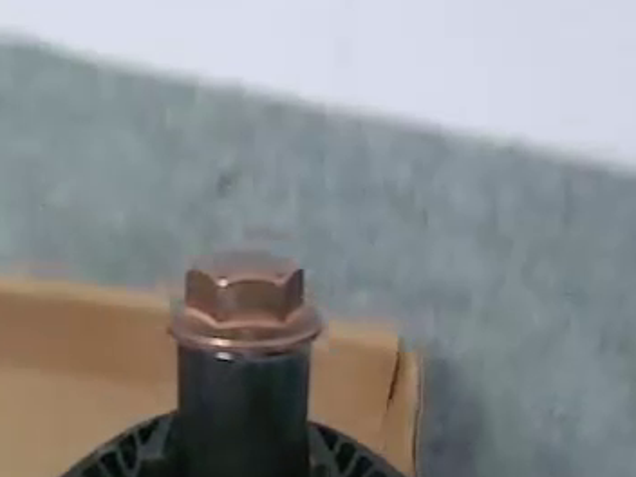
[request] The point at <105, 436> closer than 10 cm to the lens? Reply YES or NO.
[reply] NO
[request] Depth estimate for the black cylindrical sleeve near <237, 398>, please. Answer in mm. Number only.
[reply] 100
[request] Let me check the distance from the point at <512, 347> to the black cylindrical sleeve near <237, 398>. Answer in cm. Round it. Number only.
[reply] 18
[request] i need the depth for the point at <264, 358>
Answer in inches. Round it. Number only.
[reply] 4
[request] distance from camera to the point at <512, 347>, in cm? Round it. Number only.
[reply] 26
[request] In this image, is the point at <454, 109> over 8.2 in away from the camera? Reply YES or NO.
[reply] YES
